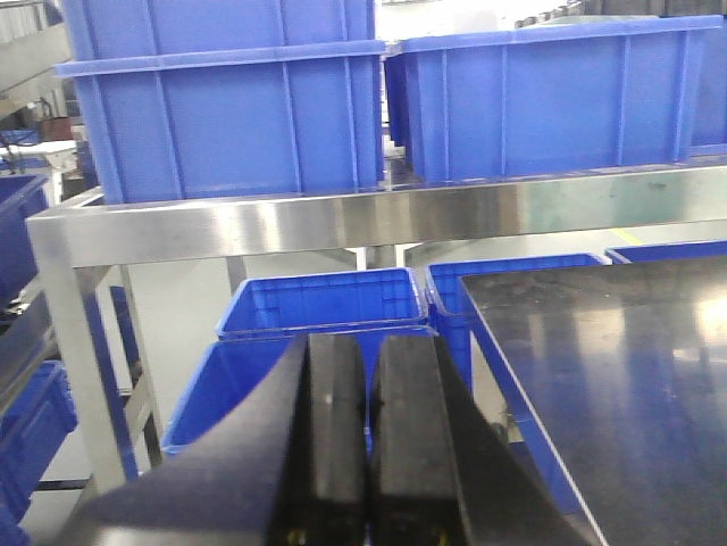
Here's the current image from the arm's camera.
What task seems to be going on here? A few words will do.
Unclear; perhaps approaching some storage bins.
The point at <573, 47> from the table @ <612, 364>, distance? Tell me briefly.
363 millimeters or so.
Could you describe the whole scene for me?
Shiny metal tables or shelves stand in a room with a pale floor, and blue plastic bins sit on top of and beneath them. A smooth, reflective metal surface is on the right. Two dark gripper fingers reach in from the bottom of the view, with nothing clearly held between them.
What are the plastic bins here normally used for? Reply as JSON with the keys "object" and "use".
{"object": "plastic bin", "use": "storing and carrying items"}
